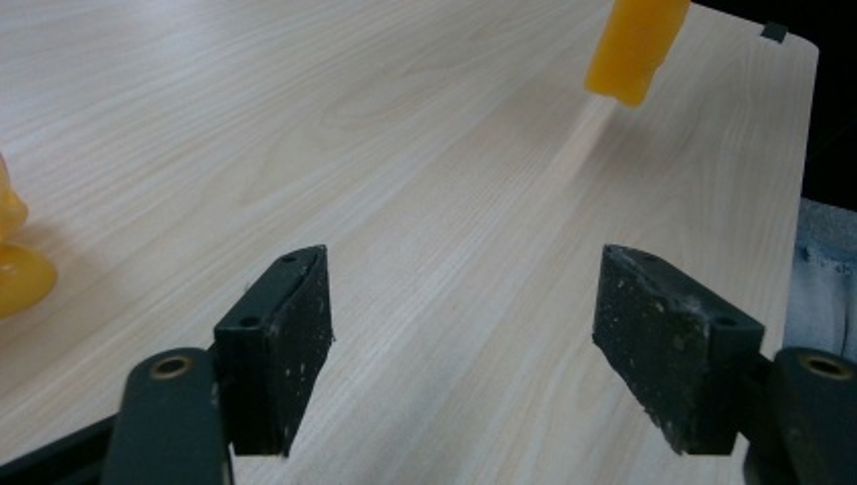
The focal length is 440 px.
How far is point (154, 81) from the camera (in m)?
0.271
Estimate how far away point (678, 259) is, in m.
0.227
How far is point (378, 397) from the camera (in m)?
0.162
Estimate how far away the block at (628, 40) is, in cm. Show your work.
Physical span ~ 3.2 cm
Endpoints: (604, 31), (666, 56)
Apparent span = sqrt((666 - 604)**2 + (56 - 31)**2) = 67 px
Distance from the camera = focal length * physical span / apparent span = 440 * 3.2 / 67 = 21.0 cm
